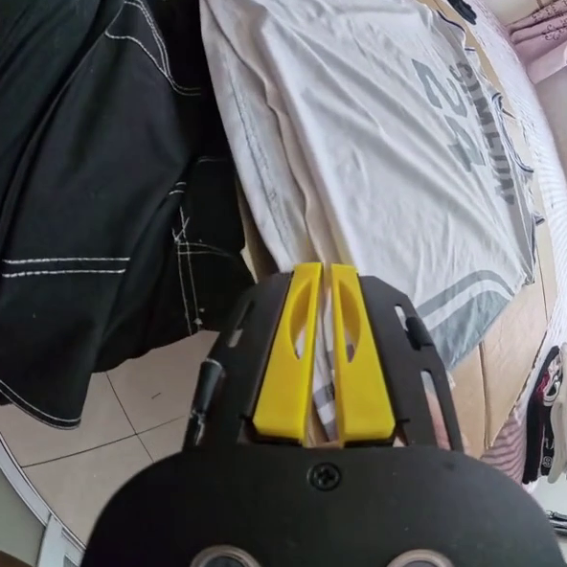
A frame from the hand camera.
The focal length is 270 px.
<question>Give me the range from the camera to point (179, 418). Use millimetres.</question>
<answer>721</answer>
<question>For this image, determine the depth of point (433, 256). Use millimetres.</question>
<answer>259</answer>
<question>Of point (120, 270) and point (233, 206), which has the smaller depth?</question>
<answer>point (120, 270)</answer>
<question>how far away is point (391, 253) from the camera in this shot
Use millimetres.</question>
<answer>234</answer>
<question>Work out how far point (193, 350) is from the camera's viewpoint. Use millimetres.</question>
<answer>752</answer>
<question>quick q: point (374, 437) under 40 mm from the cam? Answer yes or no.</question>
<answer>no</answer>
<question>distance point (233, 206) and point (120, 270)
Use millimetres.</question>
<answer>92</answer>
